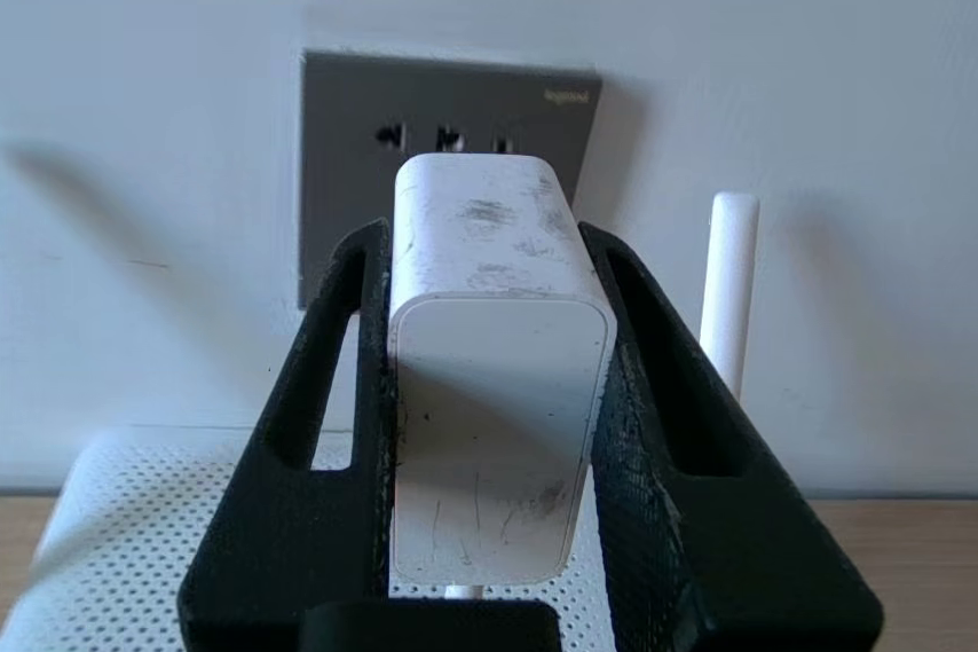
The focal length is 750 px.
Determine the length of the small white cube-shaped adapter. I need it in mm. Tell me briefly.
Around 70 mm long.
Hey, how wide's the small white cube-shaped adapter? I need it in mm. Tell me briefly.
I'd estimate 28 mm.
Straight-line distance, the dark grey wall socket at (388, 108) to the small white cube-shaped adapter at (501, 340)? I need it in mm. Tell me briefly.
roughly 149 mm
